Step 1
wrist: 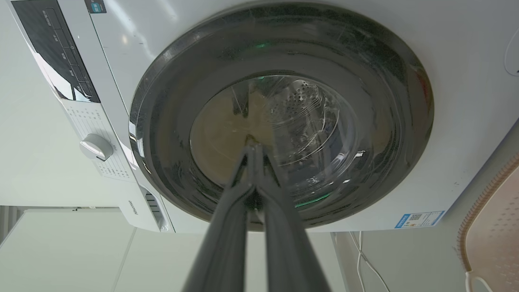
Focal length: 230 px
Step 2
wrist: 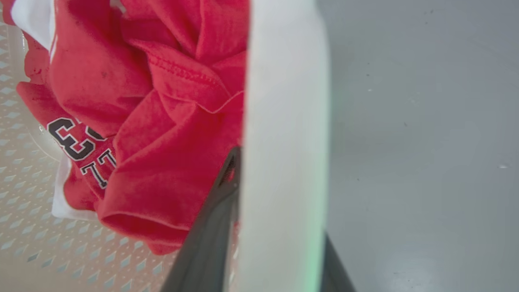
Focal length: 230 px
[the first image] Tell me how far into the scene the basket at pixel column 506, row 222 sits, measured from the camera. 403 mm
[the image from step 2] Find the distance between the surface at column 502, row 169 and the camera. 204 mm
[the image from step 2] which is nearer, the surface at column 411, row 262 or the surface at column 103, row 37 The surface at column 103, row 37
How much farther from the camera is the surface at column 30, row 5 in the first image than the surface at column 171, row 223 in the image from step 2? 178 mm
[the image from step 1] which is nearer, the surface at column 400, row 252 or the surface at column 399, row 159 The surface at column 399, row 159
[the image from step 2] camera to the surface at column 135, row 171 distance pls 138 mm
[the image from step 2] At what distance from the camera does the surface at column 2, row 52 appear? 214 mm
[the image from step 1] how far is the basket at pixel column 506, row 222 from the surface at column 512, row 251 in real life 71 mm
